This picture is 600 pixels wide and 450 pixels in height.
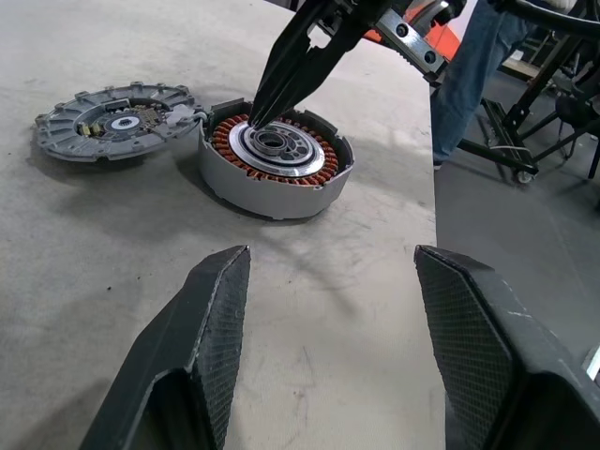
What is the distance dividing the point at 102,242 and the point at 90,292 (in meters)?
0.026

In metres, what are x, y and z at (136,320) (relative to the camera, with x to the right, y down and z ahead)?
(-0.063, 0.036, 0.141)

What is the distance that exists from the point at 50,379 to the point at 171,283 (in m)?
0.053

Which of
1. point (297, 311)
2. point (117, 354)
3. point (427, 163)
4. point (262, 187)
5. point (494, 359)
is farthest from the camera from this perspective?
point (427, 163)

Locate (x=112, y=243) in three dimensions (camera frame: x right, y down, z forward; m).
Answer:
(-0.084, 0.008, 0.163)

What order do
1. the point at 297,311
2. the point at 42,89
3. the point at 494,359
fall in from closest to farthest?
the point at 494,359 < the point at 297,311 < the point at 42,89

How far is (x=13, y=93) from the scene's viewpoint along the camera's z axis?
223mm

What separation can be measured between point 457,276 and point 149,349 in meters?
0.062

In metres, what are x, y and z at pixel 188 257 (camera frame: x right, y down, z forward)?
(-0.051, 0.014, 0.169)

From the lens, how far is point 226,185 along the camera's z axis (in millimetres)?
194

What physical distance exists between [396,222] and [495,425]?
0.172 meters

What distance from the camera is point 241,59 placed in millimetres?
350

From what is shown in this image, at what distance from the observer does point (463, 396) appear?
74 mm

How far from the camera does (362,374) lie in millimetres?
150

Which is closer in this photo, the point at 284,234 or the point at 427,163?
the point at 284,234

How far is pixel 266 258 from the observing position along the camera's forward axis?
18.1cm

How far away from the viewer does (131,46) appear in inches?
12.18

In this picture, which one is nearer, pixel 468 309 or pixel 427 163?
pixel 468 309

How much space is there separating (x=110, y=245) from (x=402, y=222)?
163mm

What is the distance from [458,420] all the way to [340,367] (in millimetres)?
77

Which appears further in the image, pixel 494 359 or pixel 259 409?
pixel 259 409

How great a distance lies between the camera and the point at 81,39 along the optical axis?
294mm

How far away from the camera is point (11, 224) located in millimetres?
157
